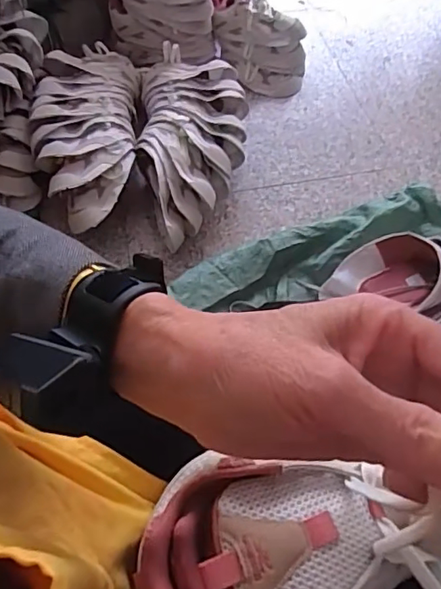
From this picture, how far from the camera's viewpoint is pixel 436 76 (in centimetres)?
110.0

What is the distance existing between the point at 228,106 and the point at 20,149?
0.381 metres

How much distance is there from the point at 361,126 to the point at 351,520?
886mm

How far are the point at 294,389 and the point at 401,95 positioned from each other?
1067mm

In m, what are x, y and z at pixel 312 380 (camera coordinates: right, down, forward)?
(0.029, 0.026, 0.179)

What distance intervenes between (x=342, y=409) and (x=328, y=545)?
18.3 centimetres

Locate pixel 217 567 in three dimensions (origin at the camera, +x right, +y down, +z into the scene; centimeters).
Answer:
(-0.3, 15.0, 32.1)

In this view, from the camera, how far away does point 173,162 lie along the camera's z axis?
83.5 cm

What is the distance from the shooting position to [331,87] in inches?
42.86

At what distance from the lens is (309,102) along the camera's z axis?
106.6 centimetres

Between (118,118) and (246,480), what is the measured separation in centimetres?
71.5

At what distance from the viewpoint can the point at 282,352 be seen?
0.188 metres

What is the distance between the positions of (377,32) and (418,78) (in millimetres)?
164

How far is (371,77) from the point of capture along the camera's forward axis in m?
1.097

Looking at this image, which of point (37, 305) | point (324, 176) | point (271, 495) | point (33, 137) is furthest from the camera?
point (324, 176)

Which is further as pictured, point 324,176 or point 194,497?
point 324,176

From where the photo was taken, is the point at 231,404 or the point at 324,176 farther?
the point at 324,176

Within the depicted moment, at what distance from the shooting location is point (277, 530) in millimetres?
326

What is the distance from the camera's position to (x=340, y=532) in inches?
13.11

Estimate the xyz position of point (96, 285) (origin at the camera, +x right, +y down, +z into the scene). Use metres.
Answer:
(-0.058, -0.005, 0.240)

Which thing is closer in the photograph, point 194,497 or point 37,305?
point 37,305

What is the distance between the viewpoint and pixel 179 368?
0.673 ft

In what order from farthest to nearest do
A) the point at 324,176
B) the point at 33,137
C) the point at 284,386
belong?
the point at 324,176
the point at 33,137
the point at 284,386
